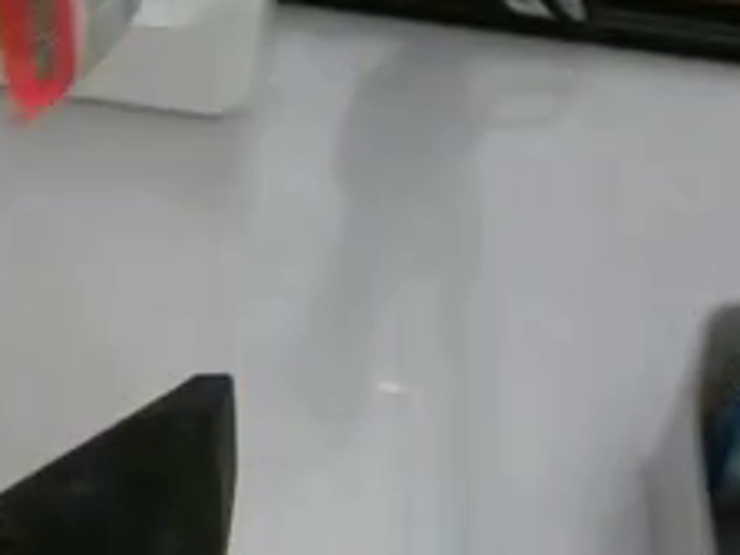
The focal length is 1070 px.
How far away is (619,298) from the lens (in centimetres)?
53.3

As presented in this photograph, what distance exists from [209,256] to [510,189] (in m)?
0.172

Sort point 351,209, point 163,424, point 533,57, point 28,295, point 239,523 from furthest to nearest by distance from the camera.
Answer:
point 533,57, point 351,209, point 28,295, point 239,523, point 163,424

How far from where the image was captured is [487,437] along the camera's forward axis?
460 mm

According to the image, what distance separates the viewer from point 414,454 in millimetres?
447

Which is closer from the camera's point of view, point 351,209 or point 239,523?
point 239,523

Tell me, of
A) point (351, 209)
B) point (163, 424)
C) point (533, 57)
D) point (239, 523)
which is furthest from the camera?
point (533, 57)

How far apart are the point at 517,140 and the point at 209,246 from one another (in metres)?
0.199

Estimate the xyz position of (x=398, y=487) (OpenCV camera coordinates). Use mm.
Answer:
(11, 84, 436)

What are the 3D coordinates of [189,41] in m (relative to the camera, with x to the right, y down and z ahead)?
(-0.091, -0.119, 0.536)

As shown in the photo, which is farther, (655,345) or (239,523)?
(655,345)

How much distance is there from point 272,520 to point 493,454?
9.9cm

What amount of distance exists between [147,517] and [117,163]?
0.485m

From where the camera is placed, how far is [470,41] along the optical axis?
67.8cm

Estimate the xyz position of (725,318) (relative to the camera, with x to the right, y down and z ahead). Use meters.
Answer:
(0.139, 0.016, 0.417)

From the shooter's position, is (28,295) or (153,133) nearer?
(28,295)

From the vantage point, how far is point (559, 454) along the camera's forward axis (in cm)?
45.9

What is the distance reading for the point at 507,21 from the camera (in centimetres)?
68.9

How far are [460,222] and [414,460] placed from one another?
152mm

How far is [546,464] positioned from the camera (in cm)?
45.6

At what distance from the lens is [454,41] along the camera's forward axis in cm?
67.5

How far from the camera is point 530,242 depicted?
1.810 feet

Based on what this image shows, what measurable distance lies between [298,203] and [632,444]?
0.661 feet
